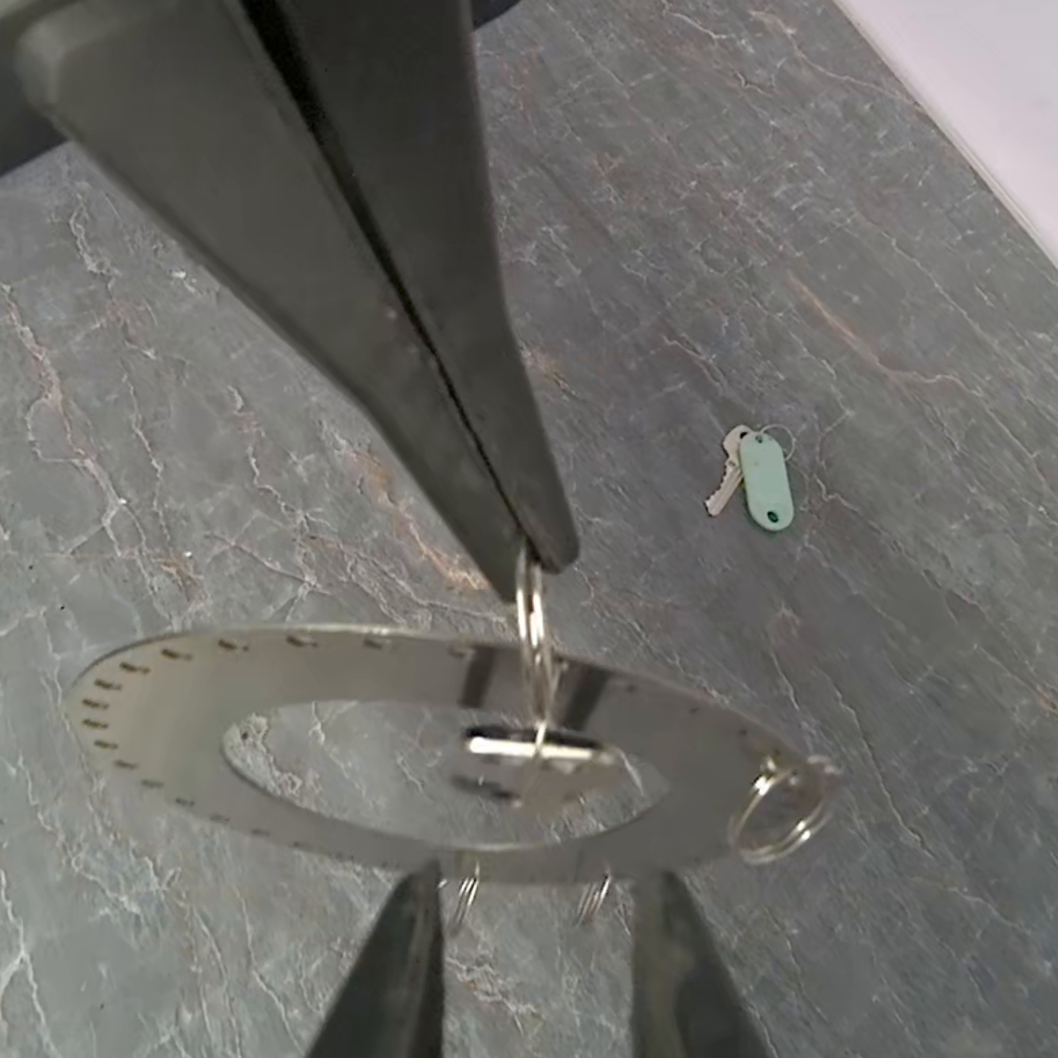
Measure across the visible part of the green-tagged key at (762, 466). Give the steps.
Physical size ≈ 4.7 cm
Endpoints: (755, 431), (775, 530)
Apparent size = √((775 − 755)² + (530 − 431)²) = 101 px
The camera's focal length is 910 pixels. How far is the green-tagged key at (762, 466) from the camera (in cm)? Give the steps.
Depth = focal length × physical size / apparent size = 910 × 4.7 / 101 = 42.3 cm
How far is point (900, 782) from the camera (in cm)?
37.6
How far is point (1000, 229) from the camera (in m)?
0.588
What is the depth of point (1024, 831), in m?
0.378
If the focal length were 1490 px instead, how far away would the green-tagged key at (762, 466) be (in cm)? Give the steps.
Depth = focal length × physical size / apparent size = 1490 × 4.7 / 101 = 69.3 cm
